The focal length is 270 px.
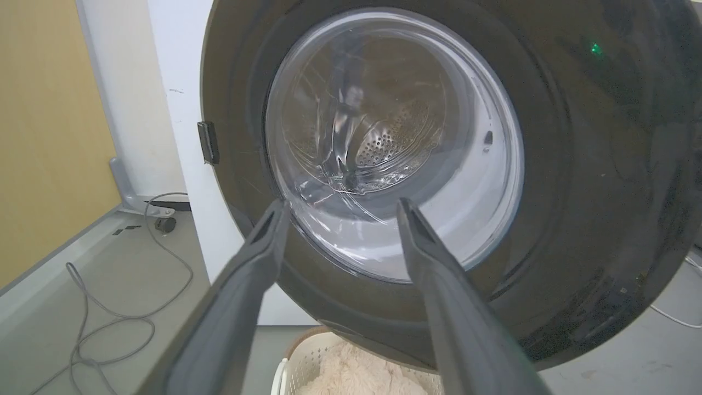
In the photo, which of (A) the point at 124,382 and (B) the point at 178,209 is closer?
(A) the point at 124,382

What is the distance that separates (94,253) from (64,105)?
468 millimetres

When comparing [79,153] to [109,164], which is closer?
[79,153]

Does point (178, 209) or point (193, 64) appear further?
point (178, 209)

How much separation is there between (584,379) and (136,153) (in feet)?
4.756

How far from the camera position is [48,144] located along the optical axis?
2.265ft

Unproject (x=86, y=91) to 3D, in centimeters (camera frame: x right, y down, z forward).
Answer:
(-79.4, -30.8, 78.0)

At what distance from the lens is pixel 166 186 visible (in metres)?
1.020

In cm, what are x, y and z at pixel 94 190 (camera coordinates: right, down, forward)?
(-82.1, -0.6, 84.6)

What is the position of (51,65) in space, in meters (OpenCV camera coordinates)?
(-0.793, -0.342, 0.670)

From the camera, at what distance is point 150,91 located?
85.8 centimetres

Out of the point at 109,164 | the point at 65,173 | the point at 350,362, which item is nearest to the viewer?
the point at 350,362

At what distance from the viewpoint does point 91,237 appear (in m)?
0.863

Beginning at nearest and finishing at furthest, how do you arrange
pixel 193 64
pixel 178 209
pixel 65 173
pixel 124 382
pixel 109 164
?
pixel 193 64 < pixel 124 382 < pixel 65 173 < pixel 109 164 < pixel 178 209

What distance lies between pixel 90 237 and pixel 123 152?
0.310 metres

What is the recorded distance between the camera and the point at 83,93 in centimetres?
77.2

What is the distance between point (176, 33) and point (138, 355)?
0.655m

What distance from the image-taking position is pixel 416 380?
18.17 inches

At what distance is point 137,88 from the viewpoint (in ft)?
2.786

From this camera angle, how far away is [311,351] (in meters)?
0.462

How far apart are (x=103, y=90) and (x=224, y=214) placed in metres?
0.785

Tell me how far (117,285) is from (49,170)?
371 millimetres

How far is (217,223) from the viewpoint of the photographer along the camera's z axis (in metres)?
0.475
